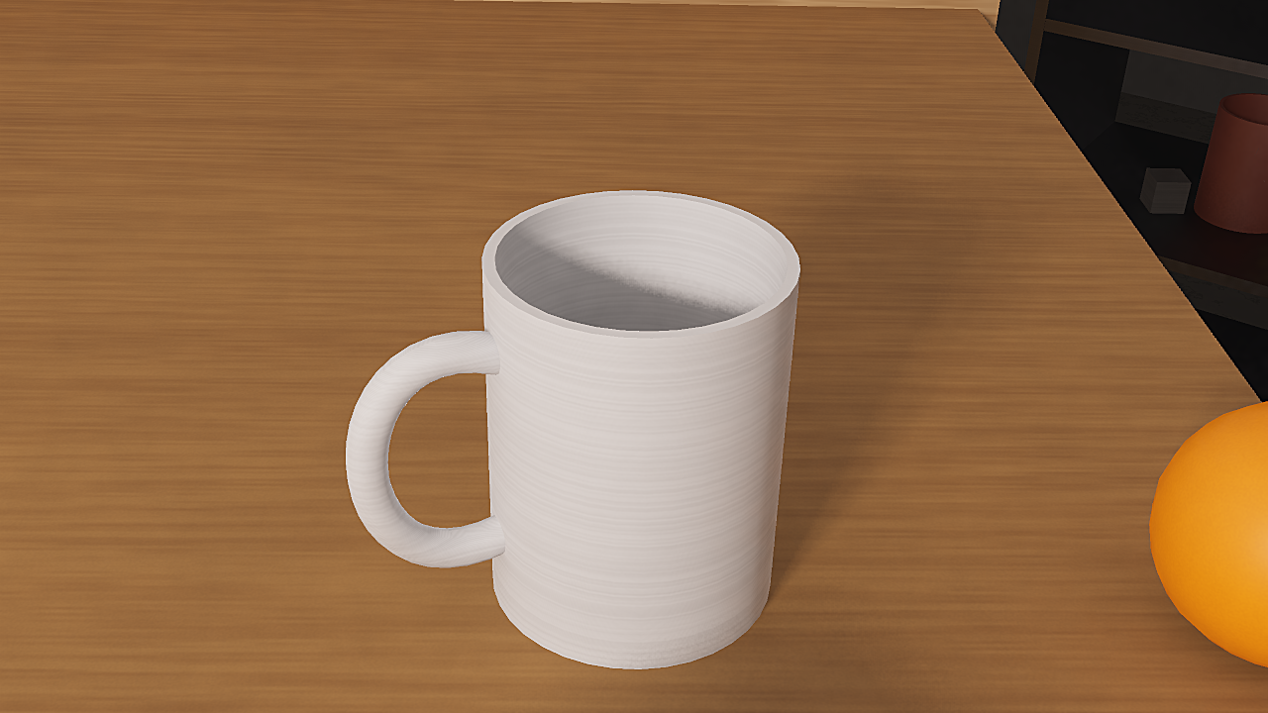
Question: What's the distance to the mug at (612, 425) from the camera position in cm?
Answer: 32.3 centimetres.

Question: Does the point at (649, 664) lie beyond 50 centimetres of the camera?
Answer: Nope.

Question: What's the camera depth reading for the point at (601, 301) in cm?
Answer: 38.7 centimetres.

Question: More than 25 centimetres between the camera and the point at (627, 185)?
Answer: Yep.

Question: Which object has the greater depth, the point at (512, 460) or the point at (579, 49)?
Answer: The point at (579, 49).

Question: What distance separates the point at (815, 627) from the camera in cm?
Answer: 37.5 centimetres.

